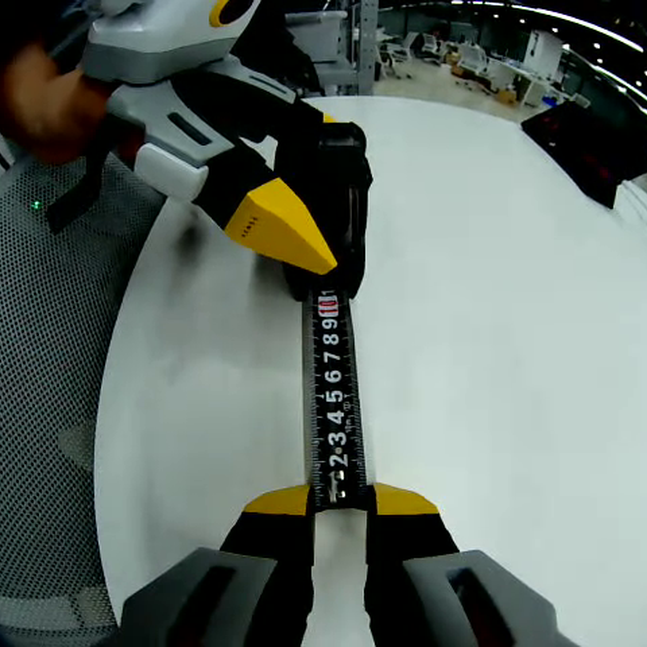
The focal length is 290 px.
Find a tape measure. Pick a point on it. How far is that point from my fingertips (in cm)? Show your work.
Where the fingertips would meet: at (350, 472), depth ≈ 12.5 cm
Tape measure: at (336, 461), depth ≈ 10.9 cm
Forward = object depth - fingertip depth = 10.9 - 12.5 = -1.6 cm
Right of the fingertips ≈ -0.6 cm
Down from the fingertips ≈ -1.3 cm
Total distance = √(forward² + right² + down²) = √((-1.6)² + (-0.6)² + (-1.3)²) = 2.1 cm
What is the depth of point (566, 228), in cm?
19.0
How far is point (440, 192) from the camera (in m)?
0.198
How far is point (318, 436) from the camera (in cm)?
11.4
